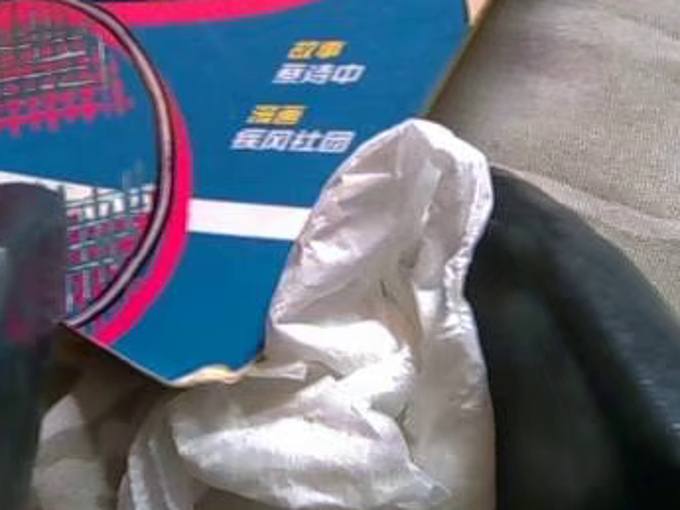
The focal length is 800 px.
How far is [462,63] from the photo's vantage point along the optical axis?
0.113 metres

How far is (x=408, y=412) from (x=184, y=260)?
0.036 metres

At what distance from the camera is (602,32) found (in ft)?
0.388

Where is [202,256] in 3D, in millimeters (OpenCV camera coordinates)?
(-18, 0, 103)

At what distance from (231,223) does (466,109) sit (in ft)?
0.117

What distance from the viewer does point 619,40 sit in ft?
0.387

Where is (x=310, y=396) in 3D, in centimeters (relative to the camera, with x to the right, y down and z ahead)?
(-0.3, 1.5, 8.6)

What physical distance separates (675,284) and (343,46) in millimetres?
53

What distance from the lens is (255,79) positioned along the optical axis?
0.371ft

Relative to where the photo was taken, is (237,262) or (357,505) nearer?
(357,505)

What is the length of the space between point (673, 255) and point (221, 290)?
0.058 meters

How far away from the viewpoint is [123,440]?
96 millimetres

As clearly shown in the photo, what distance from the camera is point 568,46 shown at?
0.382 ft

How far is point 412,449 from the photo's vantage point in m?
0.085

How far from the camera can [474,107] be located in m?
0.110

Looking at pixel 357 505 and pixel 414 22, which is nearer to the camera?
pixel 357 505

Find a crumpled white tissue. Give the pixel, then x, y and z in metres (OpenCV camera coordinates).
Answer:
[334,379], at (-0.001, 0.013, 0.087)
